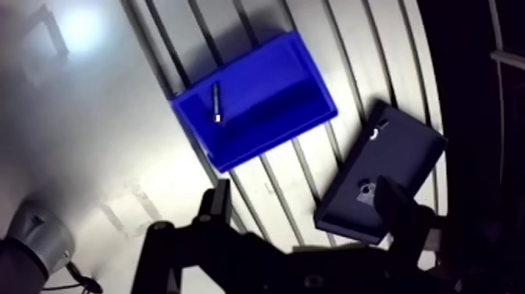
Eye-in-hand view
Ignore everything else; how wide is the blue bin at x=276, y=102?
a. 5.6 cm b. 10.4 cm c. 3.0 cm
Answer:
b.
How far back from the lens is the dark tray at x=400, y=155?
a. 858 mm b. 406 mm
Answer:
b.
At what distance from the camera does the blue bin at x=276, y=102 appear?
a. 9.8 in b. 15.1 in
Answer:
b.
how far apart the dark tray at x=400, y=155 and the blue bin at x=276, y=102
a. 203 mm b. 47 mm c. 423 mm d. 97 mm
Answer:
a.
